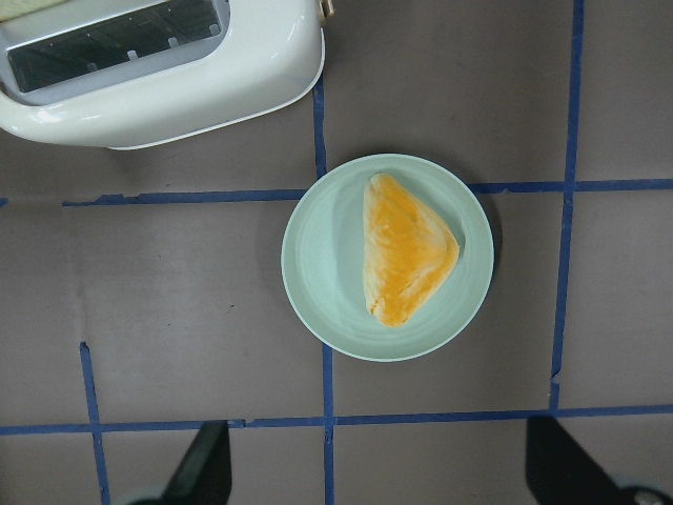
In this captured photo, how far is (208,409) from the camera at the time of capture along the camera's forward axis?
510mm

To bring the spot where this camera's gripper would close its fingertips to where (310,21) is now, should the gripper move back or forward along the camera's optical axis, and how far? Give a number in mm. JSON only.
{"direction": "forward", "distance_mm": 137}

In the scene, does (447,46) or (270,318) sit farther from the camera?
(270,318)

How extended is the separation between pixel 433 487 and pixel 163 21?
1.678ft

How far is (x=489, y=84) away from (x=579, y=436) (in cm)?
38.2

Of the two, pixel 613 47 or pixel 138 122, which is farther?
pixel 613 47

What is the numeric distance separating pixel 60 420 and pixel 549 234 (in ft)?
1.767

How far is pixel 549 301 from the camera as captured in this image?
49.4cm

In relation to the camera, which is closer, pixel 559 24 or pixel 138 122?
pixel 138 122

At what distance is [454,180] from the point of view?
44.5 cm

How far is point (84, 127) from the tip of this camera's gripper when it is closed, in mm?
263

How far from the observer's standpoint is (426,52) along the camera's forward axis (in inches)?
17.53

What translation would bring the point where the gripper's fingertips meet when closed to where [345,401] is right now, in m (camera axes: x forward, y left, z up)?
(0.351, 0.008, -0.100)

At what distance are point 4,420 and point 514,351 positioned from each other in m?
0.540

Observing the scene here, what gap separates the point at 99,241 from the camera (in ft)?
1.553

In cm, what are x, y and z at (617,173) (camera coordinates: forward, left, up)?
(47.0, -26.6, 7.4)

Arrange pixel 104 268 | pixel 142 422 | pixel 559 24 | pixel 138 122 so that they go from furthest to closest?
1. pixel 142 422
2. pixel 104 268
3. pixel 559 24
4. pixel 138 122

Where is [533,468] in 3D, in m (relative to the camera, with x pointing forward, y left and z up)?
(0.141, -0.055, -0.064)

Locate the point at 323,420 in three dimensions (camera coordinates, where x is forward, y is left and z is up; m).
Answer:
(0.515, 0.021, -0.181)

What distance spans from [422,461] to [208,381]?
0.802 ft

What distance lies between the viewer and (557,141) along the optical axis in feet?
1.519

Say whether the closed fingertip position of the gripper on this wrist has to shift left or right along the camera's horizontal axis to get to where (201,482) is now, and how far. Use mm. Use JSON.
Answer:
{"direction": "left", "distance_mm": 44}

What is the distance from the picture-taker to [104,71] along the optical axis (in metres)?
0.296

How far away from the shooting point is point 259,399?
509 millimetres

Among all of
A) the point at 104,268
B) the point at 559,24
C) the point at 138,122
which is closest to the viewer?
the point at 138,122

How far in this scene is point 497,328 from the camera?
0.498 meters

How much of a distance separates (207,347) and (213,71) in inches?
11.72
